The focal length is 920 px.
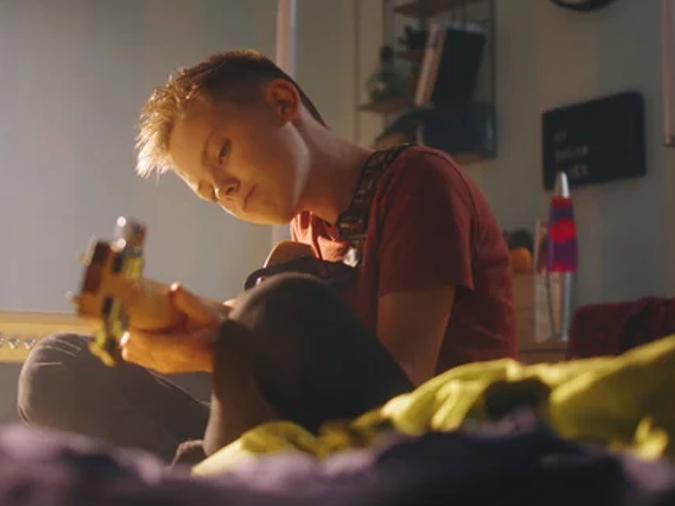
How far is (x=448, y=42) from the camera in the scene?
215 centimetres

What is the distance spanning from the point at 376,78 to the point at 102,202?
0.78 m

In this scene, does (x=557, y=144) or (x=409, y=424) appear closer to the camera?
(x=409, y=424)

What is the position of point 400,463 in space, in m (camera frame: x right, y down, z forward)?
(0.02, 0.07, 0.30)

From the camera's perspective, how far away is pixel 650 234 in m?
1.91

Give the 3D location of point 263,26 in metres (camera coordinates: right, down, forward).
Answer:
(-0.19, -0.57, 2.31)

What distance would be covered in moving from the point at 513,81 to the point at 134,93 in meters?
0.88

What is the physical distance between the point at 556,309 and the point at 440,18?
0.90 metres

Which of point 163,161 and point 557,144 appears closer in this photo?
point 163,161

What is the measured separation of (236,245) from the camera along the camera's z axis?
7.30ft

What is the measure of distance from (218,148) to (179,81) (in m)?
0.12

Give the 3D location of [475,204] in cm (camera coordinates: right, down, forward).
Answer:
(13, -5, 88)

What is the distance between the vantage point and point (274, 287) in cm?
54

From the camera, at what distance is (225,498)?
271 mm

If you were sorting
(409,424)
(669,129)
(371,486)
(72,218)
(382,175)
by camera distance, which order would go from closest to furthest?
1. (371,486)
2. (409,424)
3. (382,175)
4. (669,129)
5. (72,218)

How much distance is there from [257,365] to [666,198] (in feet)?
5.05

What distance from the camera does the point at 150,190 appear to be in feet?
6.87

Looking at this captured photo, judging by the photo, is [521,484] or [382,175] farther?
[382,175]

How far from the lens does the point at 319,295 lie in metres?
0.53

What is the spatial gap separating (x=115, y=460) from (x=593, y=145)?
180 centimetres

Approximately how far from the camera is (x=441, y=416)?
433mm

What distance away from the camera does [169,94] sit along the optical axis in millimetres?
936

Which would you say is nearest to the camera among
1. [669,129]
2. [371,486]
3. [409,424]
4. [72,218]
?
[371,486]
